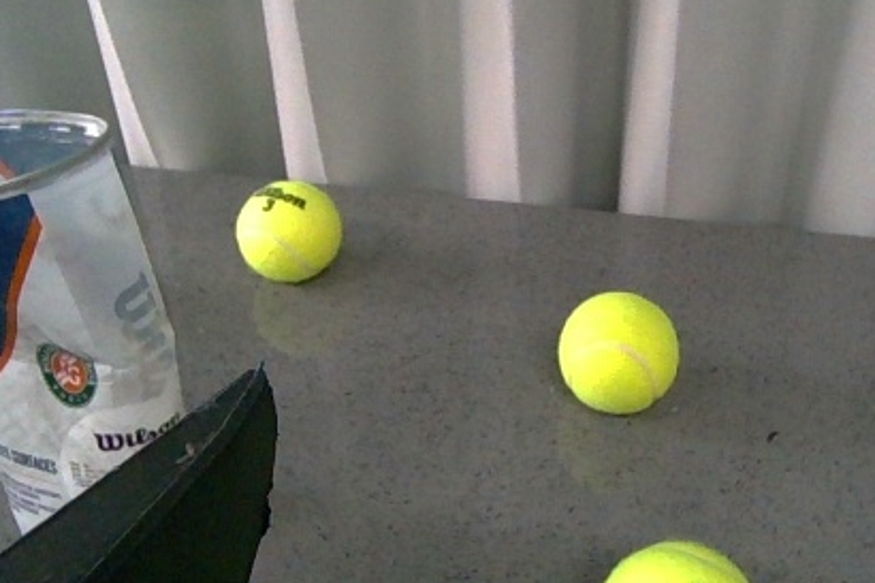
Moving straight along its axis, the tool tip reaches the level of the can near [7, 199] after 13.7 cm.
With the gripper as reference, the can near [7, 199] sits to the left.
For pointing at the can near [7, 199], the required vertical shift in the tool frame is down.
